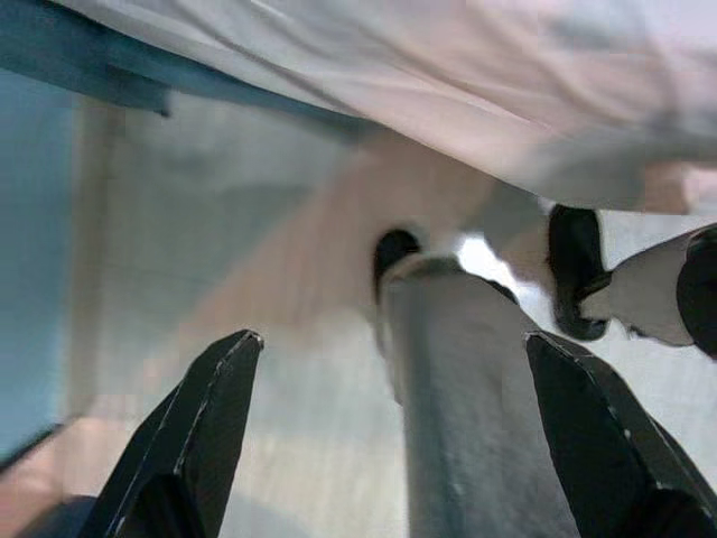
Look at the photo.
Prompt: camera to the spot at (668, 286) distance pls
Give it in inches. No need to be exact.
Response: 13 inches.

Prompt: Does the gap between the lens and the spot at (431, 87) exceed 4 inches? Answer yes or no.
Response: Yes.

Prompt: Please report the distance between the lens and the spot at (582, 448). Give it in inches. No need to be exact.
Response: Approximately 3 inches.

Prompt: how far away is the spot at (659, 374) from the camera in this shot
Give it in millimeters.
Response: Estimated at 624 millimeters.

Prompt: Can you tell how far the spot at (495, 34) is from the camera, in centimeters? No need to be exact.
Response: 17 centimeters, roughly.

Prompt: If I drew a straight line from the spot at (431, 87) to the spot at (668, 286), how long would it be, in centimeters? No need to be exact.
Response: Close to 23 centimeters.

